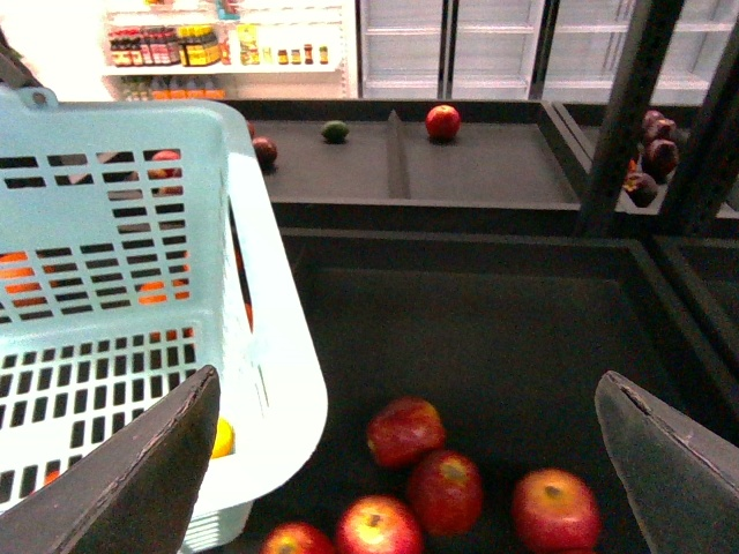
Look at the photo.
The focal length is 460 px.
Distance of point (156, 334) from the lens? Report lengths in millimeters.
414 millimeters

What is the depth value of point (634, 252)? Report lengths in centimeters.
78.8 centimeters

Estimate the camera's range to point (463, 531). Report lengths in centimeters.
44.5 centimeters

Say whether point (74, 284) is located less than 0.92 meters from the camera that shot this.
Yes

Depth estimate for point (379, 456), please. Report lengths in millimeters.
493 millimeters

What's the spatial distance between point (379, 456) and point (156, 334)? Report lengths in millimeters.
259 millimeters

